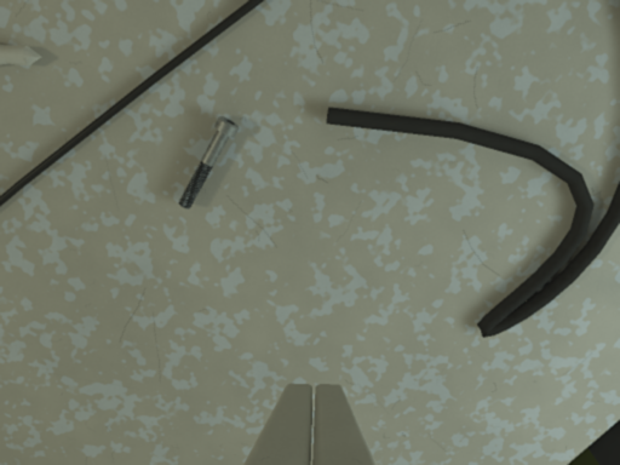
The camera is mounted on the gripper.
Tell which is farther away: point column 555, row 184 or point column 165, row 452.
Point column 165, row 452.

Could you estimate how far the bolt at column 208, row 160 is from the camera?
Approx. 204 mm.

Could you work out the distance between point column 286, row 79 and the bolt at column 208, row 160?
Approx. 46 mm.

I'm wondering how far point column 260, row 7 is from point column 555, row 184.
Approx. 146 mm.

